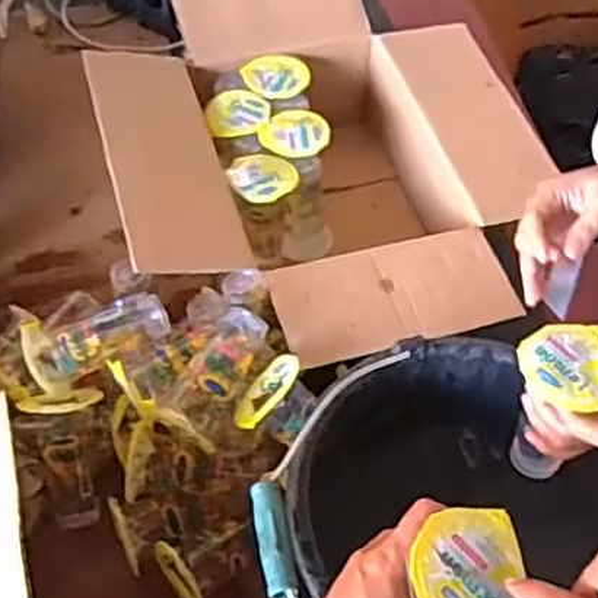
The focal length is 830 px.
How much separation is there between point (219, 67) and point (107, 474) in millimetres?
525

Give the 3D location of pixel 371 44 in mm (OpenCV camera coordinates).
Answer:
(91, -313, 1056)

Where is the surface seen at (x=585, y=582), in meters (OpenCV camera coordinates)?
(0.148, 0.146, 0.411)

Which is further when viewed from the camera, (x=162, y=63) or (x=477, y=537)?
(x=162, y=63)

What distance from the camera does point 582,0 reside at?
1577mm

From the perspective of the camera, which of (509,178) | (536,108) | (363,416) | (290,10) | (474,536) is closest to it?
(474,536)

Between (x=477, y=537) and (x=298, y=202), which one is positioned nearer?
(x=477, y=537)

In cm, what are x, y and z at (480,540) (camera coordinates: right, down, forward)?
(10.5, 14.0, 46.7)

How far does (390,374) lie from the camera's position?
64.4 centimetres

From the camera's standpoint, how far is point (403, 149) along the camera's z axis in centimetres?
102.8

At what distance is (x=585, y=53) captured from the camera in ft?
5.108

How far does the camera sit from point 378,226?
1.052 meters

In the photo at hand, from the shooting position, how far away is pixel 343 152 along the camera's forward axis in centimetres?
109.3

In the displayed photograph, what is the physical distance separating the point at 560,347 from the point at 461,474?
0.455 ft

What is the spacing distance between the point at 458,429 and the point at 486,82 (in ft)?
1.651

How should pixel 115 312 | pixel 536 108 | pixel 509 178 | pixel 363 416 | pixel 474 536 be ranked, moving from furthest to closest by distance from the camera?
1. pixel 536 108
2. pixel 509 178
3. pixel 115 312
4. pixel 363 416
5. pixel 474 536

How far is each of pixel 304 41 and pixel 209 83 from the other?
0.153 metres

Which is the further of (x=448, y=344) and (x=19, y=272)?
(x=19, y=272)

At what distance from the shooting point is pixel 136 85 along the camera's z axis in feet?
3.099

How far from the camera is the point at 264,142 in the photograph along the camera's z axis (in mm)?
941

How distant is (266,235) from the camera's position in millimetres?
940

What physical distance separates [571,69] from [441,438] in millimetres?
1127

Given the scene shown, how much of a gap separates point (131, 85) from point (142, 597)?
0.540 meters
